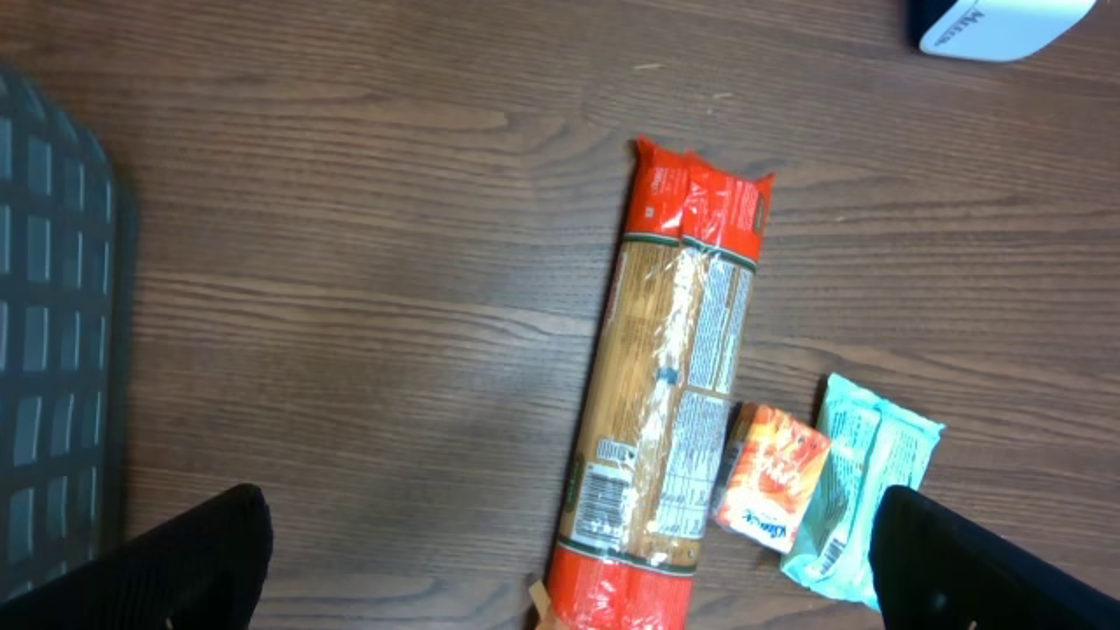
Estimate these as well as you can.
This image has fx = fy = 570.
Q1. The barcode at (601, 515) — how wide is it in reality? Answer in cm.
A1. 2.4

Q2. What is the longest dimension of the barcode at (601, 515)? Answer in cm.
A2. 3.9

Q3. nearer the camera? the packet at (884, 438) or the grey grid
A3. grey grid

